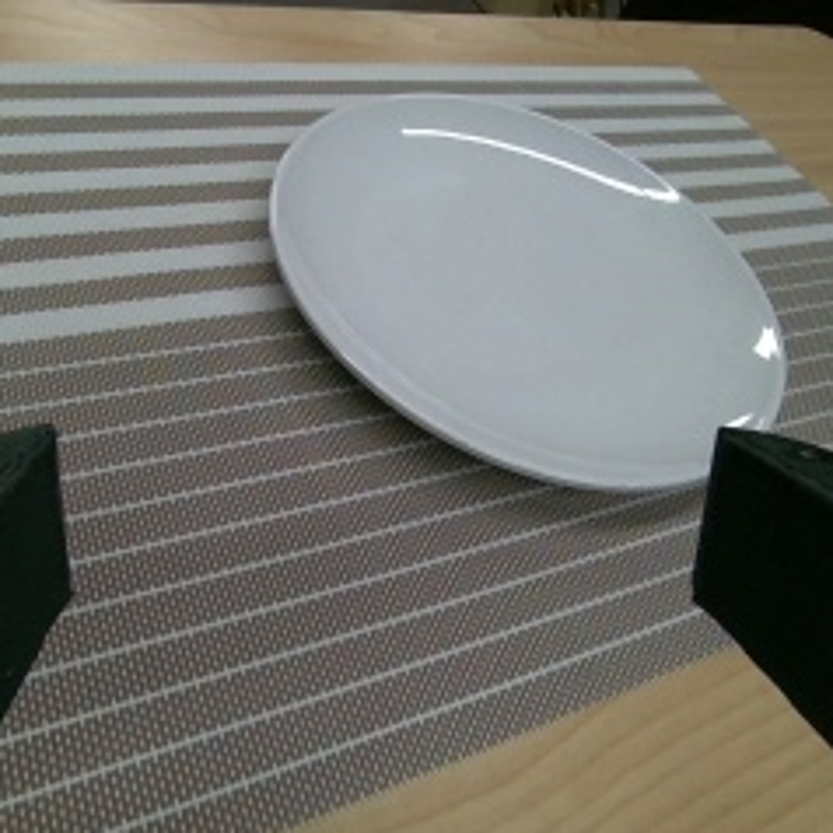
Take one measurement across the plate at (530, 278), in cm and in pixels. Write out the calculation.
True size ≈ 19.7 cm
Edges: (288, 155), (762, 426)
Size in the image = sqrt((762 - 288)^2 + (426 - 155)^2) = 546 px
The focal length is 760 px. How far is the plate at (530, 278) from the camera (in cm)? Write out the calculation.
Distance from the camera = focal length * true size / size in the image = 760 * 19.7 / 546 = 27.4 cm
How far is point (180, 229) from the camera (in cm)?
27.6
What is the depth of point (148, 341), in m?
0.24
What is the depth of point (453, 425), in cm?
22.9
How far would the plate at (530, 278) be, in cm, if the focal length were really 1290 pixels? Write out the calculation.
Distance from the camera = focal length * true size / size in the image = 1290 * 19.7 / 546 = 46.5 cm
